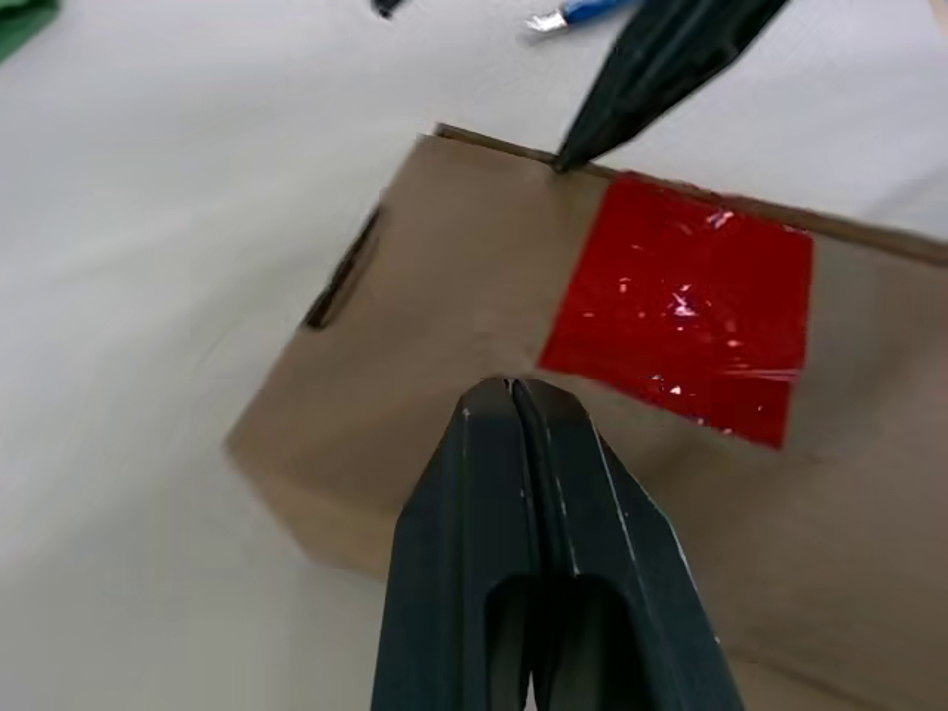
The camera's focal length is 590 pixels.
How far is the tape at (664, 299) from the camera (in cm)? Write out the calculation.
Physical size ≈ 4.4 cm
Opposite edges: (575, 269), (805, 346)
Size in pixels = √((805 − 575)² + (346 − 269)²) = 243 px
Distance = focal length × physical size ÷ size in pixels = 590 × 4.4 ÷ 243 = 10.7 cm
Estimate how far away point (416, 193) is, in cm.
12.6
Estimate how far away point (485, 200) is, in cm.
12.4
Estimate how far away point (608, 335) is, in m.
0.109
